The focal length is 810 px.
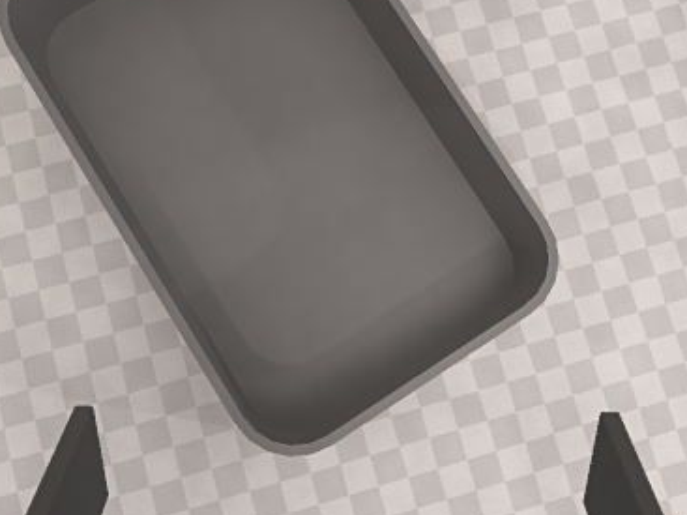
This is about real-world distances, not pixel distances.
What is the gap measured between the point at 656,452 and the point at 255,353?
193 millimetres

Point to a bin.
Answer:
(277, 147)

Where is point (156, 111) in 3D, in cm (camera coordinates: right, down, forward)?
(-9.0, -7.0, 38.4)

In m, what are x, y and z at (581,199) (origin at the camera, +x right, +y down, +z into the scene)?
(0.116, -0.028, 0.395)

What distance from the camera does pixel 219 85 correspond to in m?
0.387

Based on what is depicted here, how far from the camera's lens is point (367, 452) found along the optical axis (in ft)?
1.241

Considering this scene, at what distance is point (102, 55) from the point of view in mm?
385

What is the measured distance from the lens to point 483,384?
0.384 meters

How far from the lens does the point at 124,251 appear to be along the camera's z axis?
38.0 cm

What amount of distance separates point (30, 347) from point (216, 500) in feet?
0.361

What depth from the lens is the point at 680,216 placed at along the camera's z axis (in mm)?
398

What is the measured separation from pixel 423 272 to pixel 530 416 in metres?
0.083

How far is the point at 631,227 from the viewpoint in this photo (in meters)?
0.396

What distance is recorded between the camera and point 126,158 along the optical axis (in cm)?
38.1
